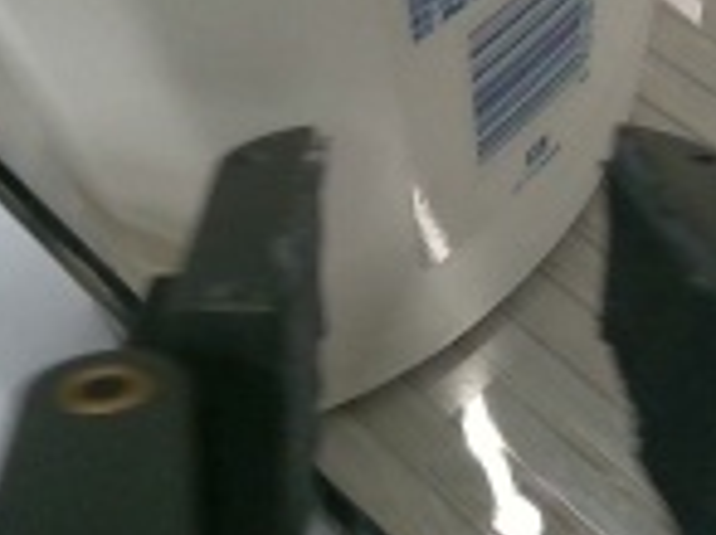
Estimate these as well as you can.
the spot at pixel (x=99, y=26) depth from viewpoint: 0.091 meters
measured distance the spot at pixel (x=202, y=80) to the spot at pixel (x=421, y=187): 0.035 meters
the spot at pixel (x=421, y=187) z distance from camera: 0.109 meters
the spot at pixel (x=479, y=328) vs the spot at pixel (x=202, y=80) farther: the spot at pixel (x=479, y=328)
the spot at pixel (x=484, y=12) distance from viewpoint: 0.099 meters
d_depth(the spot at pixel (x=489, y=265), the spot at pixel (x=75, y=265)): 0.068 meters
